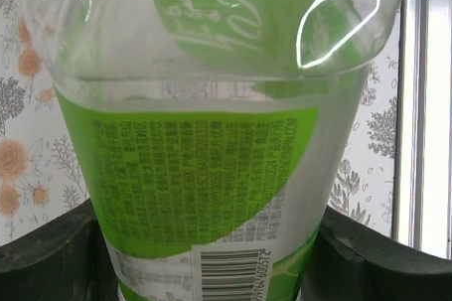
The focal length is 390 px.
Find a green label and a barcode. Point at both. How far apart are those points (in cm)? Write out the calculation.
Green label: pixel (175, 180), depth ~ 6.8 cm
Barcode: pixel (232, 284), depth ~ 9.0 cm
Gap in the image plane ~ 2.9 cm
Depth gap = 9.0 - 6.8 = 2.2 cm
Total distance = sqrt(gap in the image plane**2 + depth gap**2) = sqrt(2.9**2 + 2.2**2) = 3.6 cm
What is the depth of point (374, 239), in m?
0.09
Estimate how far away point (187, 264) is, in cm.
8.4
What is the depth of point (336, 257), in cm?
8.3
